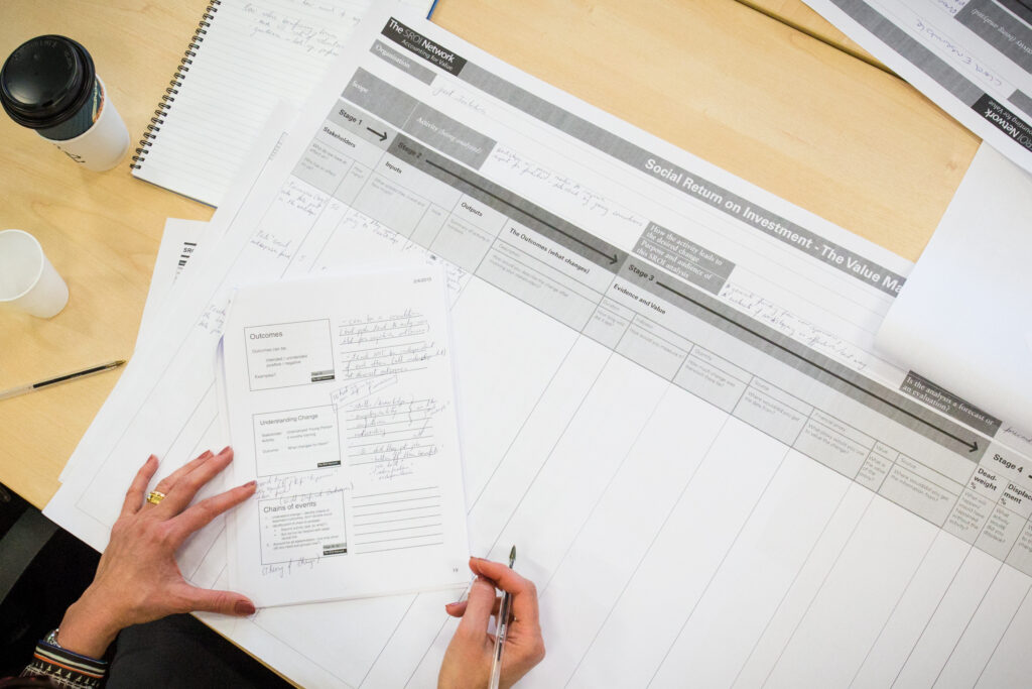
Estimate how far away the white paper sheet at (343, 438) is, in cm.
72.3
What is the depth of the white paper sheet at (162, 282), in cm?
77.3
